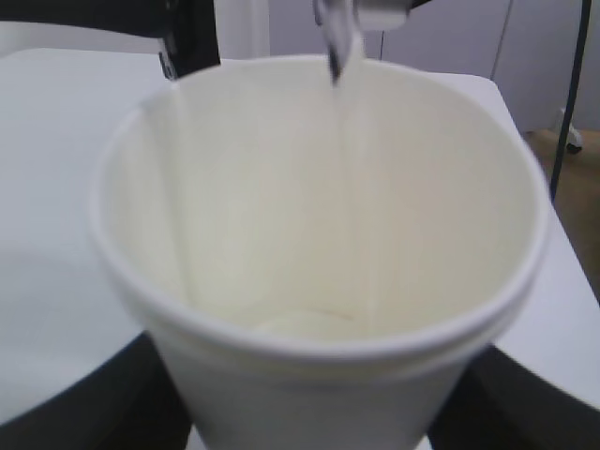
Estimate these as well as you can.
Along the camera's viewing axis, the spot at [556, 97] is 1.43 m out.
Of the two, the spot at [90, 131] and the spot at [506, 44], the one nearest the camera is the spot at [90, 131].
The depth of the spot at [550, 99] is 1.43 m.
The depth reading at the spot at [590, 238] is 1.19 m.
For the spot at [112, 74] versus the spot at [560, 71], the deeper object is the spot at [560, 71].
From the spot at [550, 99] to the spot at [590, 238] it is 0.48 m.
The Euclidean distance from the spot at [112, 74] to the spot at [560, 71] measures 1.36 m.
